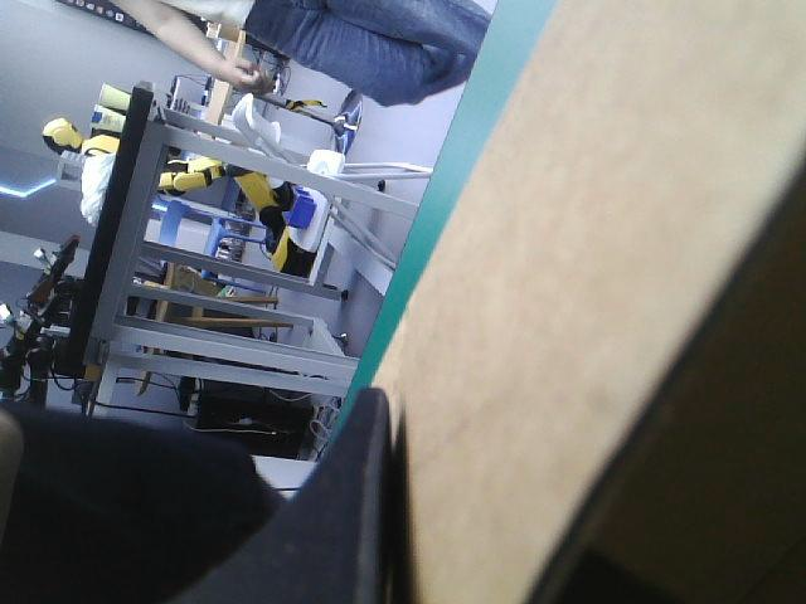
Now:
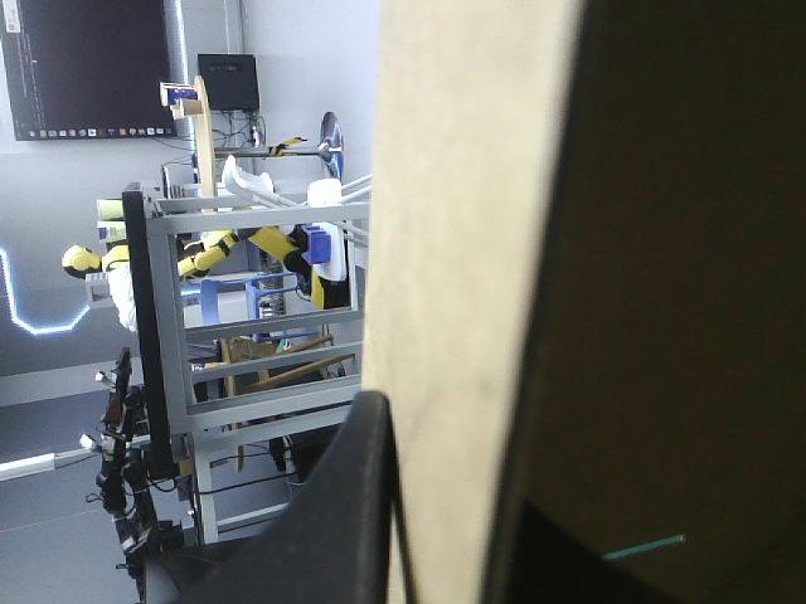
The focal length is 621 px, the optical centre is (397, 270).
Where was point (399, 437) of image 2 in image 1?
moved
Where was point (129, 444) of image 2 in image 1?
[44, 330]
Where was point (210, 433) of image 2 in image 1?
[126, 349]
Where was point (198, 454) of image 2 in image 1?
[108, 365]
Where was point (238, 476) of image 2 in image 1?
[136, 399]
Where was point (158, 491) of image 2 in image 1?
[55, 386]
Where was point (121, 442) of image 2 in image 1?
[37, 325]
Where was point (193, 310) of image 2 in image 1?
[152, 224]
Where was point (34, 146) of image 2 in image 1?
[57, 7]
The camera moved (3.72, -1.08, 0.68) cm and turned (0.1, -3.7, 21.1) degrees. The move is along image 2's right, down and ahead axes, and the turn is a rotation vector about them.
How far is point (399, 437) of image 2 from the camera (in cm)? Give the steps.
Same point in image 1: it moved, so can't triangulate
Depth ≈ 9.6 cm
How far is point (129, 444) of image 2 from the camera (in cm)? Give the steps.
Same point in image 1: (44, 330)
Lens distortion: small
Corrected for the turn = (44, 330) rotated by (-0.1, 3.7, -21.1) degrees = (138, 441)
Parallax in x = 138 - 129 = 9 px, too small to triangulate
Depth ≈ 282.6 cm
